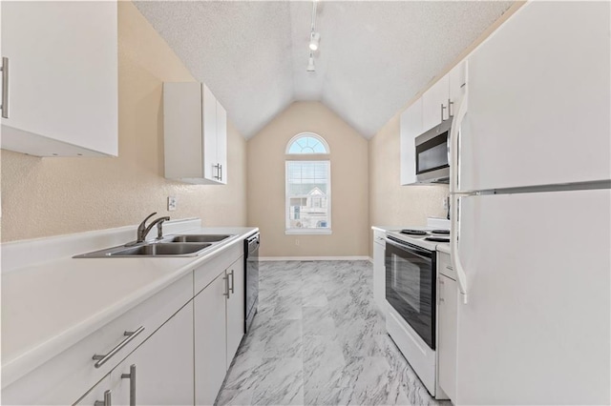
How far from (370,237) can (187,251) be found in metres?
4.45

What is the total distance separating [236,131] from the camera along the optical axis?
5016mm

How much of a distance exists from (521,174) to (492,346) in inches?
22.3

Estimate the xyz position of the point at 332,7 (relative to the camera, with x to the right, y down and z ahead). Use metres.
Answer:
(0.28, -2.02, 3.01)

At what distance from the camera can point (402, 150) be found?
303 cm

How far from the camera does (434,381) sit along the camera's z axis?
5.69 ft

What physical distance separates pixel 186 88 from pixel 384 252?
2.23 metres

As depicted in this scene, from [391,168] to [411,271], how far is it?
2.89 m

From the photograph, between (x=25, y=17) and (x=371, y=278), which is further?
(x=371, y=278)

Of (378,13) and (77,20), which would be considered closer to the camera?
(77,20)

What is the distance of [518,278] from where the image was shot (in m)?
0.85

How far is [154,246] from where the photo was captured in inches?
73.2

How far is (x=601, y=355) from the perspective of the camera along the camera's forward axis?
2.02 ft

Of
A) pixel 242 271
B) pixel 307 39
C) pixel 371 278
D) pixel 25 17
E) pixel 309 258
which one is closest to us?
pixel 25 17

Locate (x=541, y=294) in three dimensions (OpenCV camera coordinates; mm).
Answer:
(619, 241, 764)

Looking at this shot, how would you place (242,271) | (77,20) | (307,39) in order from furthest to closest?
1. (307,39)
2. (242,271)
3. (77,20)

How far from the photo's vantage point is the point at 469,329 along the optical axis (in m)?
1.10

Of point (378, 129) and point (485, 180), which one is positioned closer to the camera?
point (485, 180)

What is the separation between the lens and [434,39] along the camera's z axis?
2719 mm

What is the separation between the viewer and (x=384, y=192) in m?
5.02

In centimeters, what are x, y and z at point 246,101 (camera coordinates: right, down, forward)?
(-86, -149, 428)

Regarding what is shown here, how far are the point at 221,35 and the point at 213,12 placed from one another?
0.27m

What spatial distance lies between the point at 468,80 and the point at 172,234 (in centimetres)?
230
